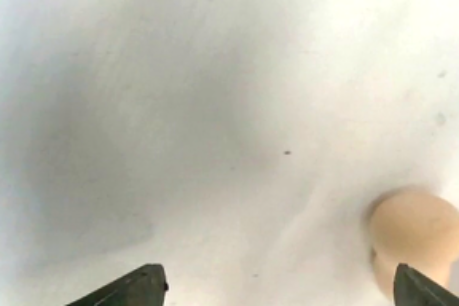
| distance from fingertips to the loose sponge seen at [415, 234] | 2.8 in. |
